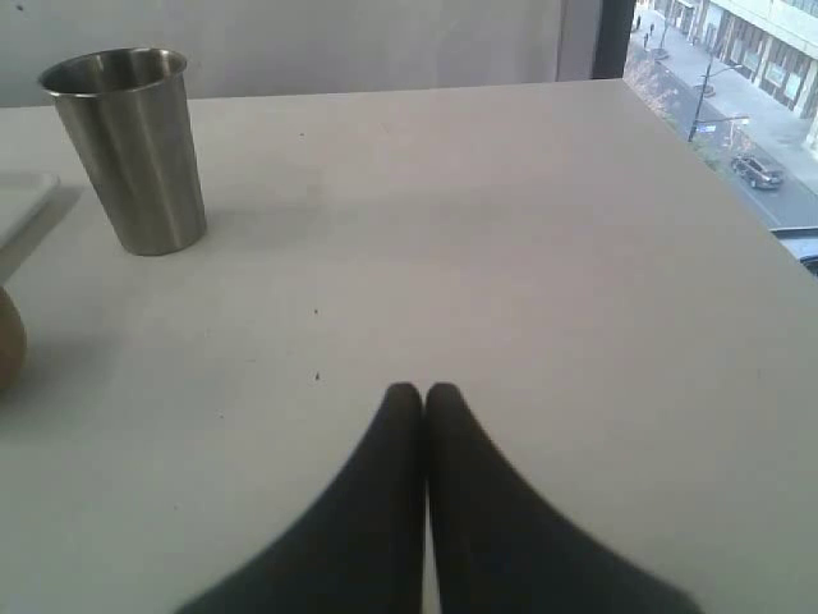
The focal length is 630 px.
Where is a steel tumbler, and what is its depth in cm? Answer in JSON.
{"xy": [120, 101], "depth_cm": 35.9}
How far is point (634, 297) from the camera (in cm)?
38.9
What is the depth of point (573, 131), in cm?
61.3
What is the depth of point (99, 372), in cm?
34.3
